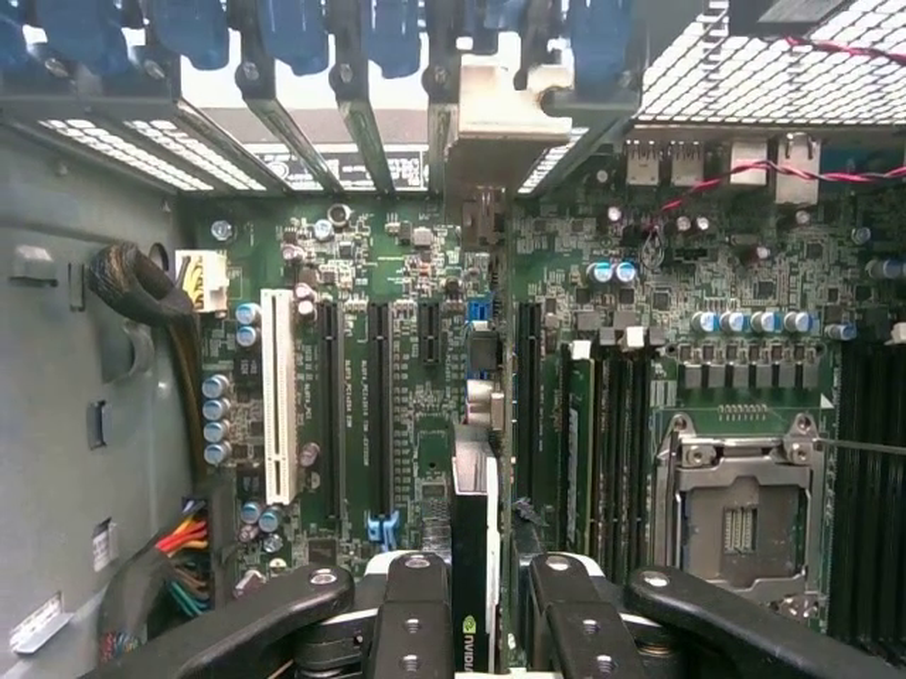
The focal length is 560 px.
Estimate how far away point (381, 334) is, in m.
0.226
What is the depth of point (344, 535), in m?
0.238
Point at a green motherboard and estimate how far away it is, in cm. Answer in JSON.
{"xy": [356, 368], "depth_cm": 23.3}
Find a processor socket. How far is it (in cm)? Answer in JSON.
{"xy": [736, 517], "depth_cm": 24.3}
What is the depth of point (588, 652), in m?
0.076
